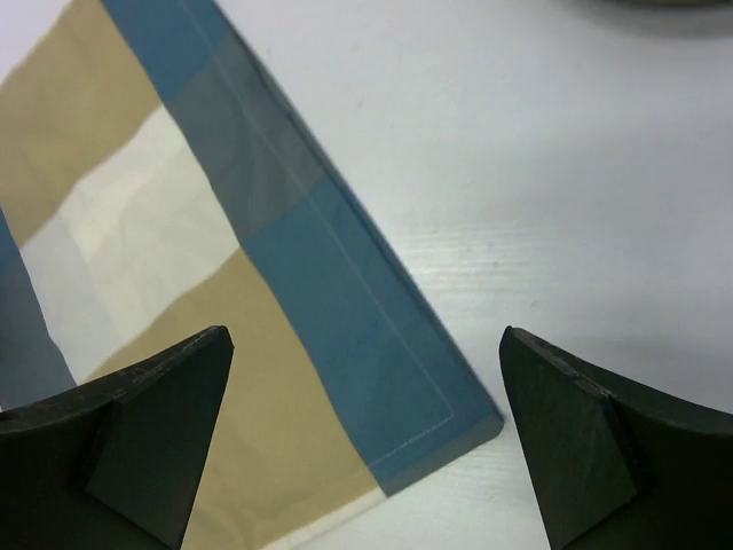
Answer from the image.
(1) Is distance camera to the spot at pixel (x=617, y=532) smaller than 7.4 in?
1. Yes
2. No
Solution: 1.
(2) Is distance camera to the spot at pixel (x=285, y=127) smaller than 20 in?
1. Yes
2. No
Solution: 1.
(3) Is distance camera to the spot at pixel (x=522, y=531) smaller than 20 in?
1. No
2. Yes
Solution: 2.
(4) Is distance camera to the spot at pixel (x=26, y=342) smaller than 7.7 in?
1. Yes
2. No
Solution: 2.
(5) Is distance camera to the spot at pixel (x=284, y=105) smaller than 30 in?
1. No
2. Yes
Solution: 2.
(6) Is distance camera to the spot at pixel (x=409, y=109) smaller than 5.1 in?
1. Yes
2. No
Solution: 2.
